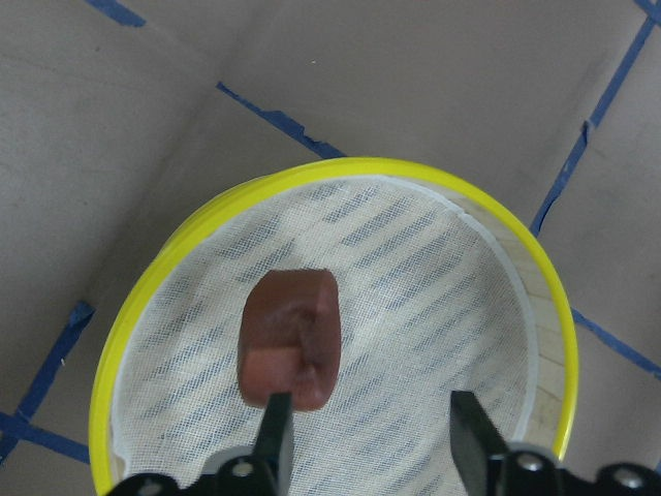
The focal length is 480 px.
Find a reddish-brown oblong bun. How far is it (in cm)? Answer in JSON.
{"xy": [290, 336], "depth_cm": 20.8}
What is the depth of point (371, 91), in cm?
32.0
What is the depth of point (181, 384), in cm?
21.9
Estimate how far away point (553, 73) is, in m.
0.356
